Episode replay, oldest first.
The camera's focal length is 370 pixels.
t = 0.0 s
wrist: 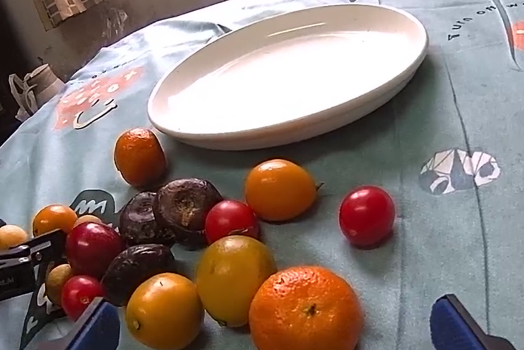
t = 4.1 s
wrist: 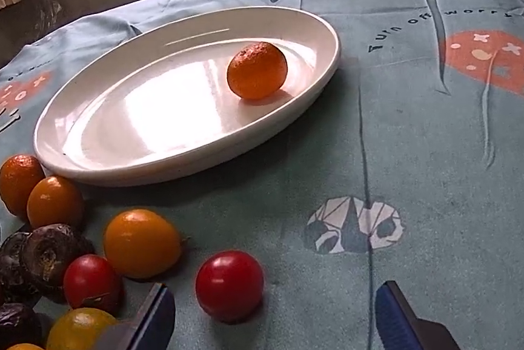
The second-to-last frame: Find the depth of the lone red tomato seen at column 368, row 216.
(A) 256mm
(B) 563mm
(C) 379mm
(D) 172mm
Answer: (D) 172mm
